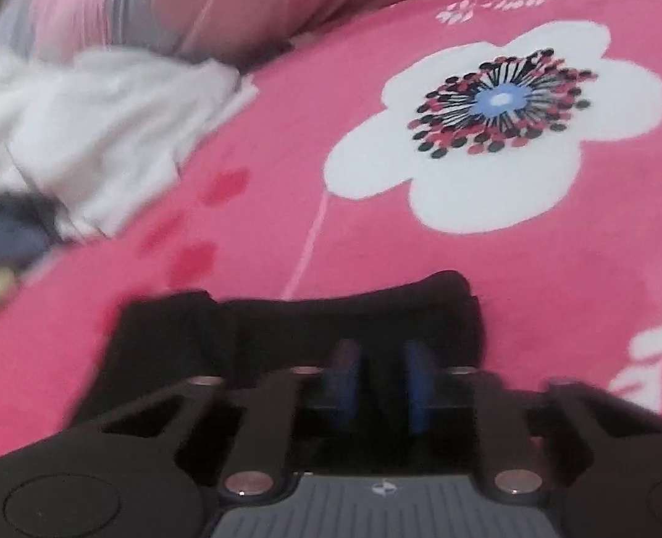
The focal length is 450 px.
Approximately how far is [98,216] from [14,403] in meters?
0.22

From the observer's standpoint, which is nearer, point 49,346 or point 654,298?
point 654,298

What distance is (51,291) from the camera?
42.9cm

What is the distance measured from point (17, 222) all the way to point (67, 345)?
0.886ft

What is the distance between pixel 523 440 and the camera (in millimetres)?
66

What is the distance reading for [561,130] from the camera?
247mm

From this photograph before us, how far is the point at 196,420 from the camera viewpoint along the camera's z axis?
0.08 metres

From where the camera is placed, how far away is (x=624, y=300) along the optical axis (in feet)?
0.51

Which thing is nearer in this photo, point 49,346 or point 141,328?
point 141,328

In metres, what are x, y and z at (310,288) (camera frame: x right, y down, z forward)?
(-0.011, 0.011, 0.256)

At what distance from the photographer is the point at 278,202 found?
1.095ft

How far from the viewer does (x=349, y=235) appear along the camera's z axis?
10.69 inches

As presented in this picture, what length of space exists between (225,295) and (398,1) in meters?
0.45

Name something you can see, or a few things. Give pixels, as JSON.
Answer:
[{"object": "black garment", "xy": [289, 317]}]

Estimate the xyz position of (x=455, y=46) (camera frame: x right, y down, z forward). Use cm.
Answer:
(11.0, -20.3, 37.6)

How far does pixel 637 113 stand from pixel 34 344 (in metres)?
0.51

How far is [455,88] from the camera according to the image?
1.071 ft

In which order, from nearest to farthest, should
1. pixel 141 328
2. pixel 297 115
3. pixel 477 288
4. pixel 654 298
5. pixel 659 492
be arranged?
pixel 659 492 < pixel 654 298 < pixel 477 288 < pixel 141 328 < pixel 297 115
